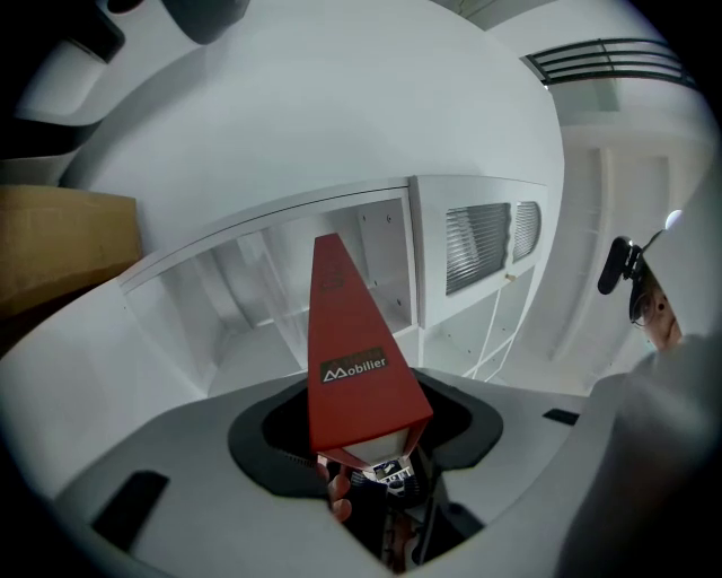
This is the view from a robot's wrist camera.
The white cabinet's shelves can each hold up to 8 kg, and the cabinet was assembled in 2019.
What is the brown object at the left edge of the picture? It looks like a cardboard box.
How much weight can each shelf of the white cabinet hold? Up to 8 kg.
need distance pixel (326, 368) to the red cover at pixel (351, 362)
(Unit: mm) 14
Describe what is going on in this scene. A long red object with a printed label is held in front of the camera, facing a white cabinet with open compartments and a door with ribbed panes. A brown box sits at the left, and part of a person is visible on the right.
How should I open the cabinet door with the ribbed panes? Pull it gently by its small knob and avoid pressing on the panes.
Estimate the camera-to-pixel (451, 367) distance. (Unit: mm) 622
